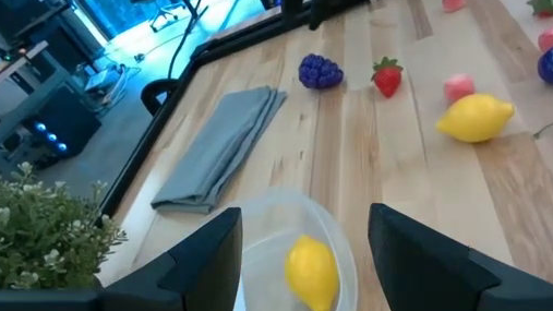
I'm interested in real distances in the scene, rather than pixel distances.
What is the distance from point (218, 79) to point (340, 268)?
1.853 ft

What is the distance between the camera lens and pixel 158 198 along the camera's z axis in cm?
47.5

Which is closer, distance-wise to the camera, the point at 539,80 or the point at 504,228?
the point at 504,228

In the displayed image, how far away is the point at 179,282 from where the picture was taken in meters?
0.06

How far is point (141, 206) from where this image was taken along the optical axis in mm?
517

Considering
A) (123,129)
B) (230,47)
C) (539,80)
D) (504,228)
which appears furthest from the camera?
(123,129)

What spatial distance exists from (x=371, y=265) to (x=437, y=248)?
0.781ft

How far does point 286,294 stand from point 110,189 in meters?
0.38

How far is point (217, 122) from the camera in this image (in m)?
0.56

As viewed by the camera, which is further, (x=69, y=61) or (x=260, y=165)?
(x=69, y=61)

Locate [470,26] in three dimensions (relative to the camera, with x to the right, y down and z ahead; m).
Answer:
(0.261, -0.173, 0.478)

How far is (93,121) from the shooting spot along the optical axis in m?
3.44

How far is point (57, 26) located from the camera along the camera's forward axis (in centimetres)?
384.5

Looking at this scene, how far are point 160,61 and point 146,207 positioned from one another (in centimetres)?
384.0

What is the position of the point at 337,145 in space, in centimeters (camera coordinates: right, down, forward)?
(7.2, -1.2, 42.4)

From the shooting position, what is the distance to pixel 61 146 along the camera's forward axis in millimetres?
3148

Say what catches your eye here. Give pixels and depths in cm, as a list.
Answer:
- yellow fruit (312,274): 26.4 cm
- container (344,276): 25.1 cm

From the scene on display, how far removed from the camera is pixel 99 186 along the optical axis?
0.34 meters
